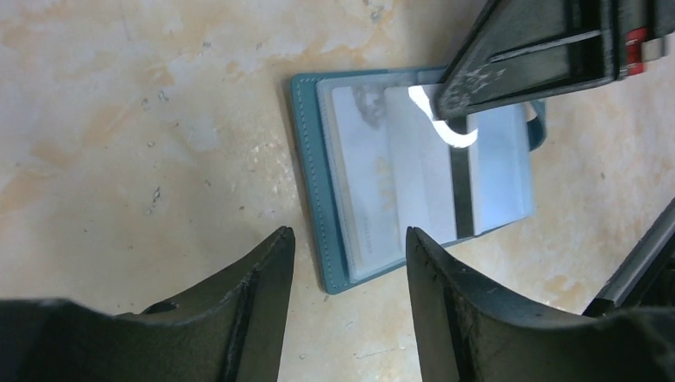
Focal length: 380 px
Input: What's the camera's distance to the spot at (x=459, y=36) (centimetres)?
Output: It's roughly 22 centimetres from the lens.
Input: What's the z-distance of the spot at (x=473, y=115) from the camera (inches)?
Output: Looks like 8 inches.
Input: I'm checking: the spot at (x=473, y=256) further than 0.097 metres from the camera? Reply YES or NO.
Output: YES.
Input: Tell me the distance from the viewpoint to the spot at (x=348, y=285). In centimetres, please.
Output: That's 18 centimetres.
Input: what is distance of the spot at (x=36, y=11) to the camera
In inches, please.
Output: I'd estimate 5 inches.
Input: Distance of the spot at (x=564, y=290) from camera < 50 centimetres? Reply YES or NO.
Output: YES.
